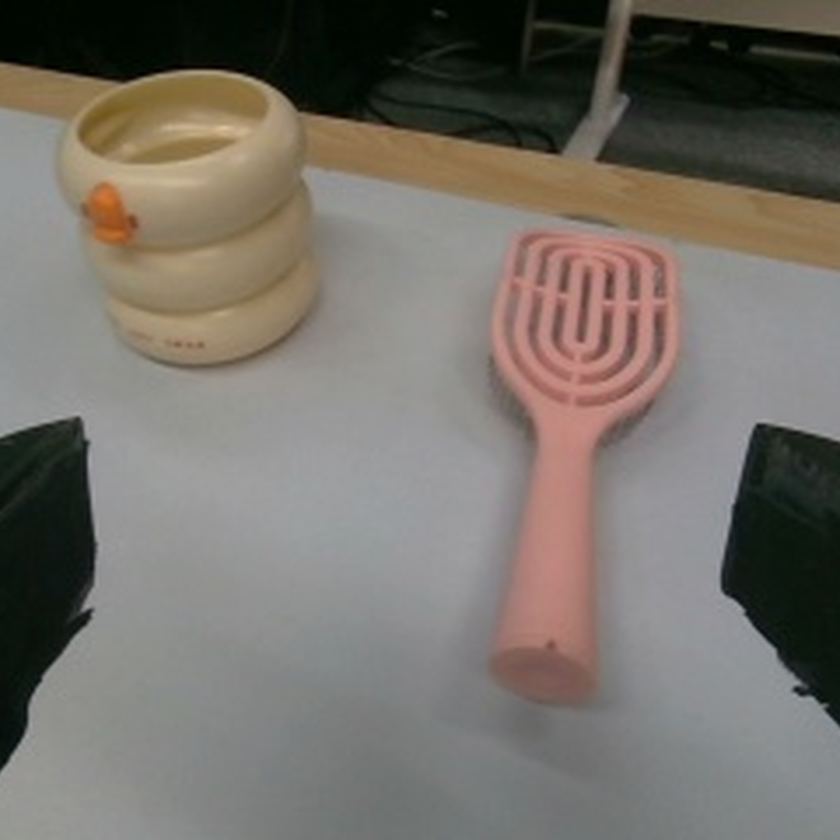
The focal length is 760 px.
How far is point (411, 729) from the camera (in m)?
0.235
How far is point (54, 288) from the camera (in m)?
0.397
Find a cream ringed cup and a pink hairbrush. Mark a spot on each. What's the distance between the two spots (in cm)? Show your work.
Cream ringed cup: pixel (190, 211), depth ≈ 28.5 cm
Pink hairbrush: pixel (568, 435), depth ≈ 27.7 cm
Gap in the image plane ≈ 16.2 cm
Depth gap = 28.5 - 27.7 = 0.8 cm
Straight-line distance = √(gap in the image plane² + depth gap²) = √(16.2² + 0.8²) = 16.2 cm
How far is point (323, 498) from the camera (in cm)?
29.6
